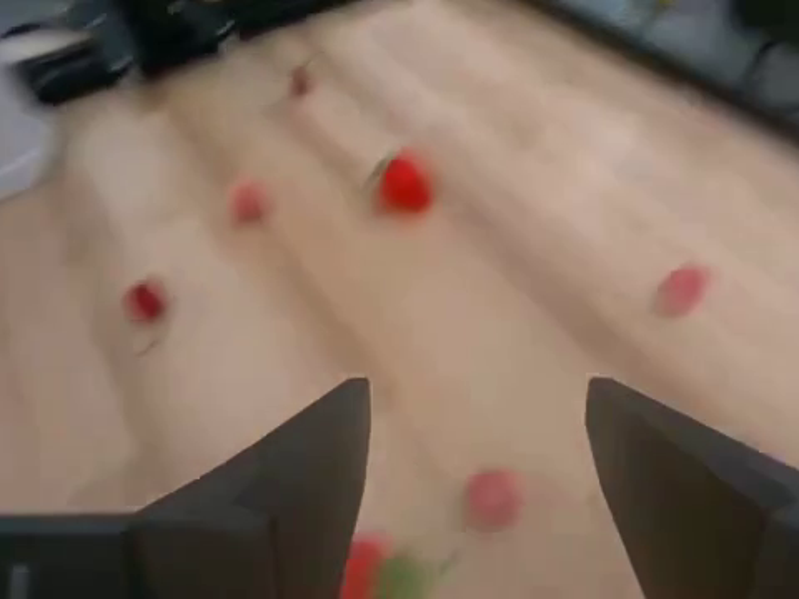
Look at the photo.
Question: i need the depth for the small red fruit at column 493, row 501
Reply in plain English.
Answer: I'd say 28 centimetres.

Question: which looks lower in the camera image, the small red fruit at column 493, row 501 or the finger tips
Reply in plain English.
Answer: In the camera image, the small red fruit at column 493, row 501 appears lower than the finger tips.

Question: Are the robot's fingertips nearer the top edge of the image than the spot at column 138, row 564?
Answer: Yes.

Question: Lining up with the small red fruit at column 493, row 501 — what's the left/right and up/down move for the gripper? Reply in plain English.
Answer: 2 centimetres to the right and 14 centimetres down to line up with the small red fruit at column 493, row 501.

